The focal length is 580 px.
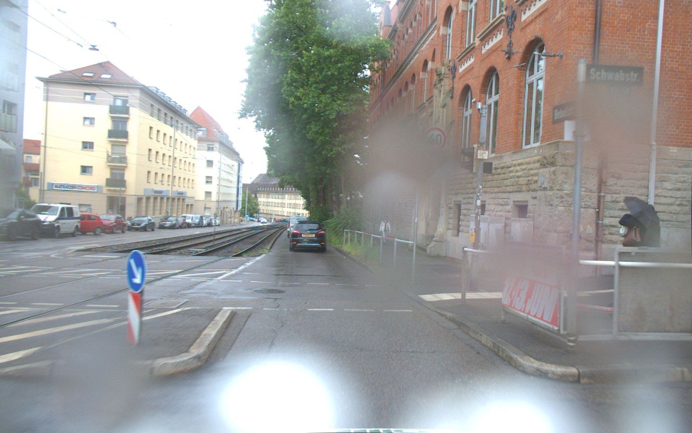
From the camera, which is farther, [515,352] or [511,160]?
[511,160]

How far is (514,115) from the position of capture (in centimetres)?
1735

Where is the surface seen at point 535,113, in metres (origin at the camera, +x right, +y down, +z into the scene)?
(5.19, -2.67, 16.45)

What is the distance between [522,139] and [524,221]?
10.9 ft

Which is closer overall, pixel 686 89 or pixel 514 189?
pixel 686 89

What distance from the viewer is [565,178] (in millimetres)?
13792

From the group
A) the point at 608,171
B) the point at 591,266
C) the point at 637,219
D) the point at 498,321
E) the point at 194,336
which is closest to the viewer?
the point at 591,266

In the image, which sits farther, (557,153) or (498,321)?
(557,153)

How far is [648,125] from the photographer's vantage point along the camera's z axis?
1410 centimetres

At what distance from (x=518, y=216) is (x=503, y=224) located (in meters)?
0.53

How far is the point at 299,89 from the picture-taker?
37093 mm

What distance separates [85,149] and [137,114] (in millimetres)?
7286

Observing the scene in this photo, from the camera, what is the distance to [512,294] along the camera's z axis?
7.99 m

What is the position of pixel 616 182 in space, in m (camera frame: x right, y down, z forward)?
(6.39, -0.69, 14.03)

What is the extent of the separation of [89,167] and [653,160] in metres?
67.7

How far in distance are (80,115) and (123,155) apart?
654cm

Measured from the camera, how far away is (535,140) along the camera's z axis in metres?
16.5

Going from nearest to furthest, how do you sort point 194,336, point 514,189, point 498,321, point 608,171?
point 194,336, point 498,321, point 608,171, point 514,189

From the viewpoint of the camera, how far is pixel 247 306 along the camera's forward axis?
979cm

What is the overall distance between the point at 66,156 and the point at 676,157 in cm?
6906

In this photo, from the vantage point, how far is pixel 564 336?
255 inches

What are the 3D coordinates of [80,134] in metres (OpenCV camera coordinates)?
(-32.16, -8.87, 69.04)

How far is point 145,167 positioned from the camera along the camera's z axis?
7344 centimetres
